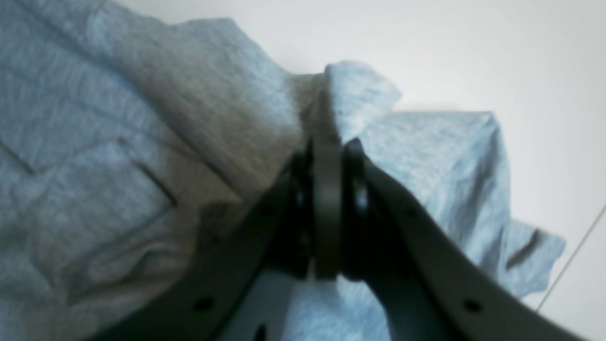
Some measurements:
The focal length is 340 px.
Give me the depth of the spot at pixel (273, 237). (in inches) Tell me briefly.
Estimated at 3.0 inches.
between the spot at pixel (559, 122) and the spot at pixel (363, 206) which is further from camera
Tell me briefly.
It's the spot at pixel (559, 122).
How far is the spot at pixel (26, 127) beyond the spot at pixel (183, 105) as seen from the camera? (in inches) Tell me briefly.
The spot at pixel (26, 127) sits 1.4 inches further back.
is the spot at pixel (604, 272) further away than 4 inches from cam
yes
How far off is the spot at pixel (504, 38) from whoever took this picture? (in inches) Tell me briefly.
The camera is 7.5 inches from the spot at pixel (504, 38).
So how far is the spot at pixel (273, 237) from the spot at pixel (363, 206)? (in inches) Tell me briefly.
I get 1.1 inches.
